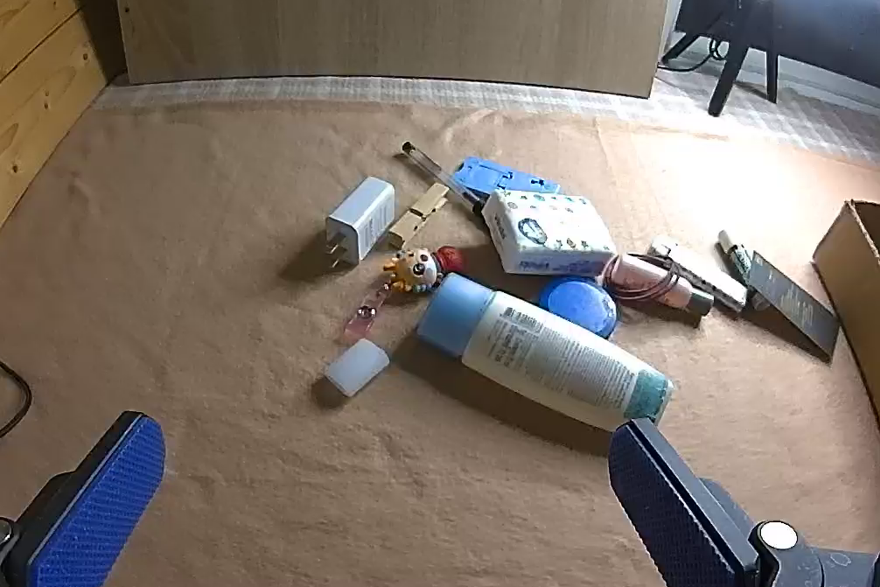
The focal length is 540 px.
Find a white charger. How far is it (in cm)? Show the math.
Position in the image: (361, 219)
Edge pixels: (329, 254), (394, 187)
Span in the image = sqrt((394 - 329)^2 + (254 - 187)^2) = 93 px
Physical span ≈ 6.0 cm
Depth = focal length * physical span / span in the image = 540 * 6.0 / 93 = 34.8 cm
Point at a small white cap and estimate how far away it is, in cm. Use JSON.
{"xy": [357, 367], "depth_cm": 28.7}
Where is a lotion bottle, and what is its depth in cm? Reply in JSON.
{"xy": [543, 350], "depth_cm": 27.2}
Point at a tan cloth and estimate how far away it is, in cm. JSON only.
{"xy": [351, 582], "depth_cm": 21.9}
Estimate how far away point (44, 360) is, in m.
0.293
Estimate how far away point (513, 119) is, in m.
0.460
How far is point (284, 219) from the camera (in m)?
0.377
